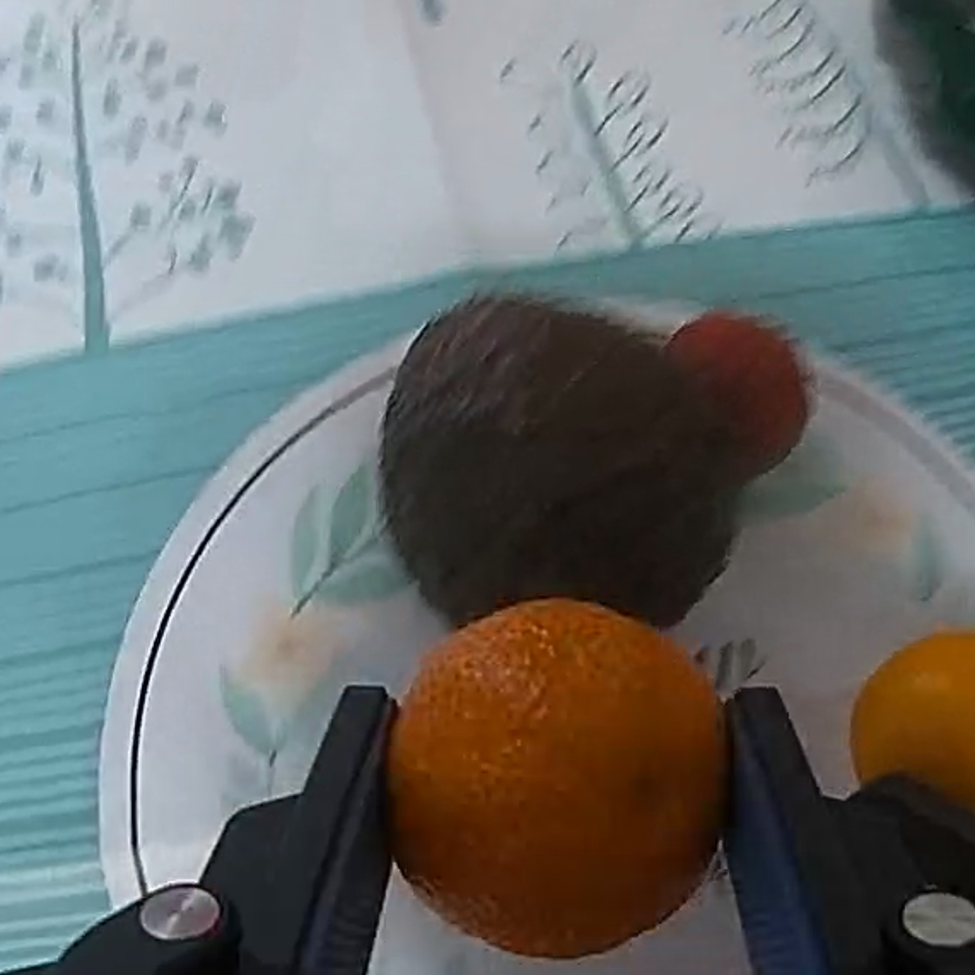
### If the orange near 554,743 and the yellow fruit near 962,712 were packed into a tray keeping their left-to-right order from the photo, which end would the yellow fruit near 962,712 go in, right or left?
Right.

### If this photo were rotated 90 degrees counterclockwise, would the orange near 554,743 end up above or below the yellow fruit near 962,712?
Below.

